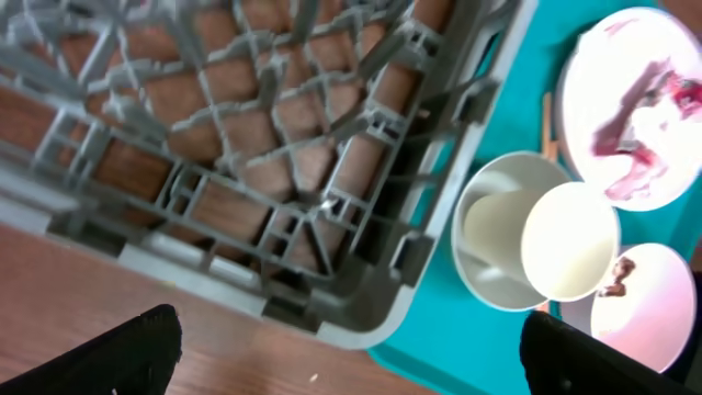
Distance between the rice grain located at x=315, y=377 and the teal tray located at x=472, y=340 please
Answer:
Approx. 14 centimeters.
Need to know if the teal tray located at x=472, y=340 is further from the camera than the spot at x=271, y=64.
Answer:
Yes.
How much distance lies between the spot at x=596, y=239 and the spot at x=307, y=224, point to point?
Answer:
Approx. 20 centimeters.
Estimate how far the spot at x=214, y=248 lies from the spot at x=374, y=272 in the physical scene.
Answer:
Approx. 11 centimeters.
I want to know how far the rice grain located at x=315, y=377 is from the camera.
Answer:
Approx. 28 centimeters.
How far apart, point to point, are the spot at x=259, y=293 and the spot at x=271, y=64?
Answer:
Approx. 11 centimeters.
